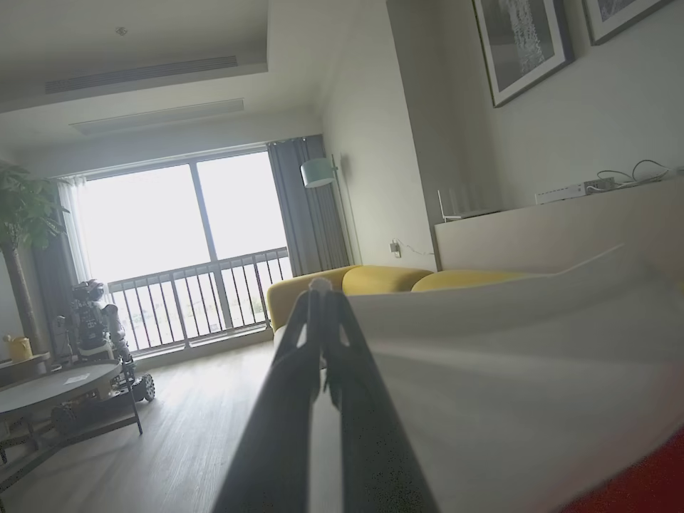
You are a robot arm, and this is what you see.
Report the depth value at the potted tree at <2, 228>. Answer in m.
Looks like 1.941 m.
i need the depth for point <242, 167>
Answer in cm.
Depth: 316.6 cm.
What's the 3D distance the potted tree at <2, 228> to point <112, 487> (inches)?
It's about 66.1 in.
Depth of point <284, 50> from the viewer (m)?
I'd estimate 2.349 m.
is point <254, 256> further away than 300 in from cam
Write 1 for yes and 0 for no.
0
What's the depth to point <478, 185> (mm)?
The camera is 1756 mm from point <478, 185>.
